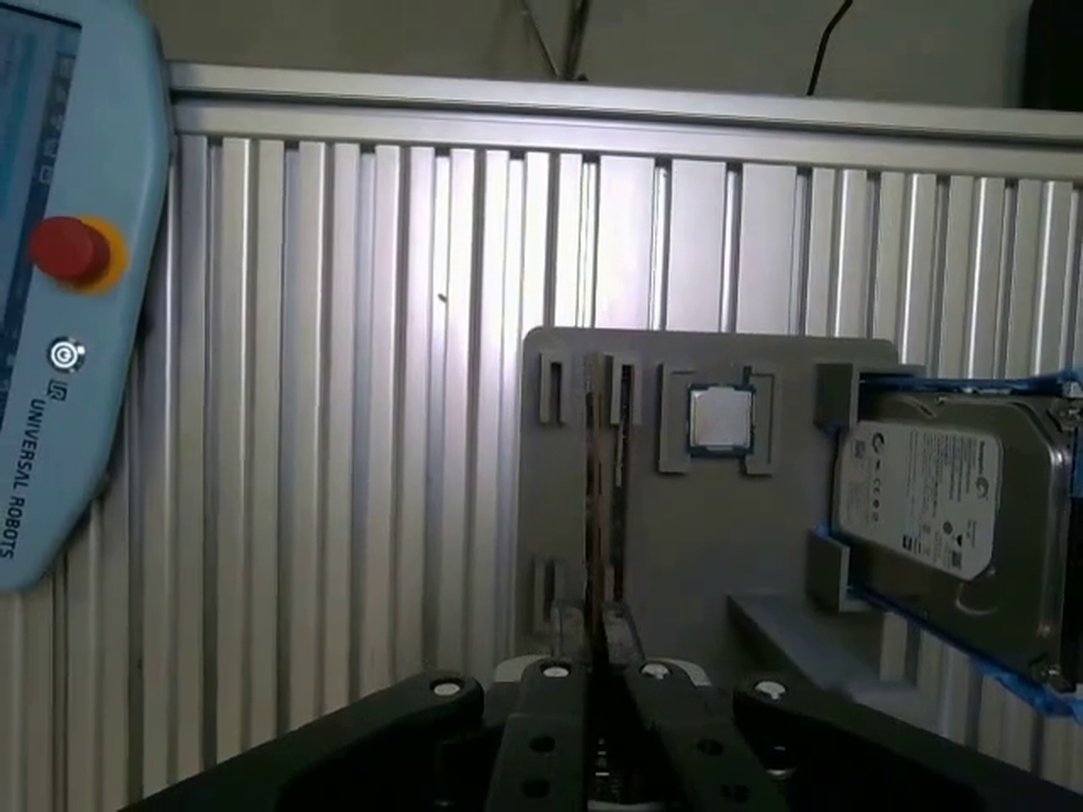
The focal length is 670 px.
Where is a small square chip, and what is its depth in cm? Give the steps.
Location: (721, 418)
Endpoints: (721, 386), (721, 452)
Apparent size = 452 - 386 = 66 px
Real size ≈ 3.5 cm
Distance from the camera = focal length * real size / apparent size = 670 * 3.5 / 66 = 35.5 cm
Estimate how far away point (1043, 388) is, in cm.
23.1
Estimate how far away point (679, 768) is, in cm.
7.9
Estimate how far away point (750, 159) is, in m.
0.362
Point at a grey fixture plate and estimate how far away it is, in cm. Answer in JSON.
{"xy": [677, 526], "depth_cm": 36.2}
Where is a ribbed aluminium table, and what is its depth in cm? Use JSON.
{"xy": [339, 422], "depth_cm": 35.9}
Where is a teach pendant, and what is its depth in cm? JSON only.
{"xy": [70, 288], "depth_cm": 31.6}
